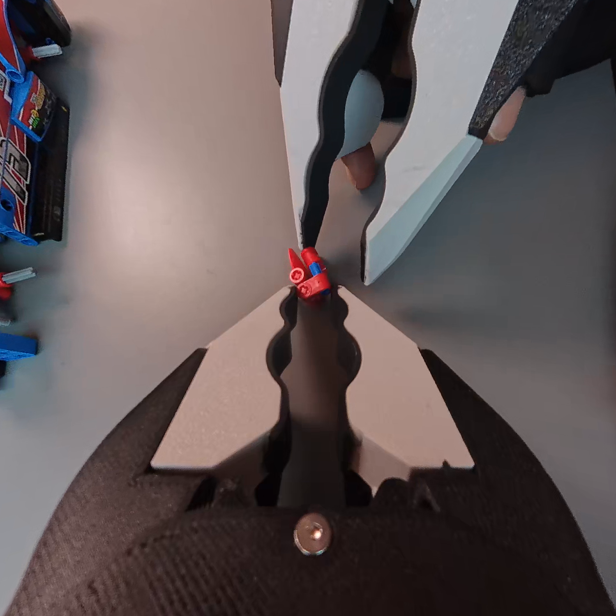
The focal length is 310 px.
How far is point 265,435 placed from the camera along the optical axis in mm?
69

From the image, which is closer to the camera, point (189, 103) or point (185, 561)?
point (185, 561)

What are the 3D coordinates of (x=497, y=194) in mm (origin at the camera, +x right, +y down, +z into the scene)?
(99, -58, 163)

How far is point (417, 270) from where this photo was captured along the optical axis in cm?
15.5

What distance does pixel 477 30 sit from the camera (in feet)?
0.274

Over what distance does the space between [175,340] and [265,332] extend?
77 mm

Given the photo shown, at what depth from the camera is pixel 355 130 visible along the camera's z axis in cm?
14.4

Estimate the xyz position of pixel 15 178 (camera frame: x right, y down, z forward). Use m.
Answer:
(-0.155, -0.068, 0.174)

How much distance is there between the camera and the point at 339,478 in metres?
0.131

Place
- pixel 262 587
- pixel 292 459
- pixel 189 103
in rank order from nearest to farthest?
pixel 262 587 → pixel 292 459 → pixel 189 103

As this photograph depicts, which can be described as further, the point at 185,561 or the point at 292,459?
the point at 292,459

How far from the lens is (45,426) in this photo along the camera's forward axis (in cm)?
15.1

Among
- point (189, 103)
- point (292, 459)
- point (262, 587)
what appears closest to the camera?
point (262, 587)

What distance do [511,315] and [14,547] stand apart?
245mm

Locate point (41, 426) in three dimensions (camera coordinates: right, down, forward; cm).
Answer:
(-12.7, 5.8, 15.2)

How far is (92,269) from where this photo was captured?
0.174 meters

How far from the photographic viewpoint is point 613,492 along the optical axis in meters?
0.119

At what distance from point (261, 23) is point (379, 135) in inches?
4.73

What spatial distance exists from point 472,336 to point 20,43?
327mm

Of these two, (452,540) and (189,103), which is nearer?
(452,540)

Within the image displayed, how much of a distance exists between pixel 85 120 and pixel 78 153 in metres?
0.025

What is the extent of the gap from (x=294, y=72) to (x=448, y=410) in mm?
123

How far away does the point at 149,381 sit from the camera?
0.502 feet
